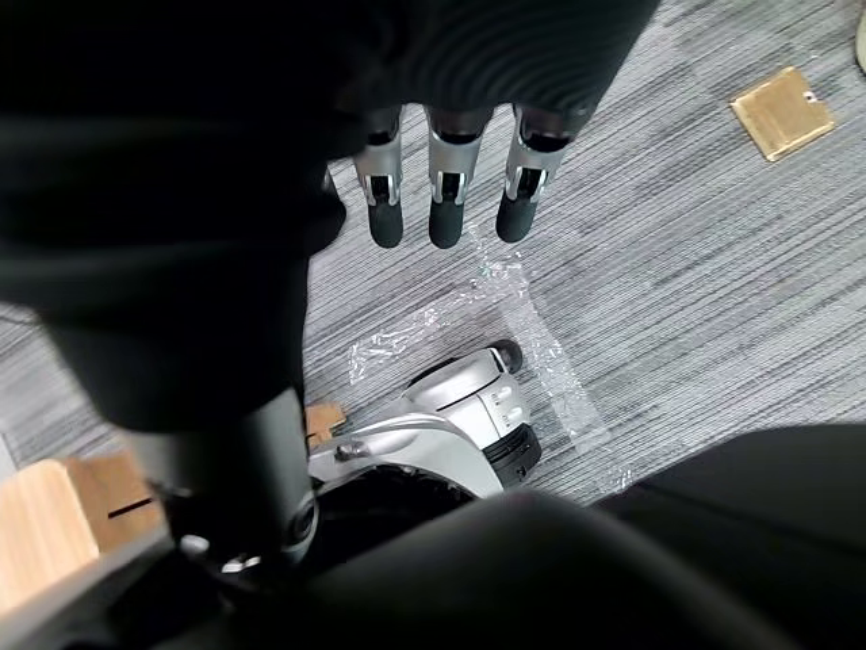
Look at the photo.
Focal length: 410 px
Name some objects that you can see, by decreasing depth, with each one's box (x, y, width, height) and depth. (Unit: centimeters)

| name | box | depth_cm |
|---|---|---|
| clear tape strip | [349, 223, 261, 231] | 68.3 |
| brown cardboard piece | [731, 66, 104, 95] | 62.0 |

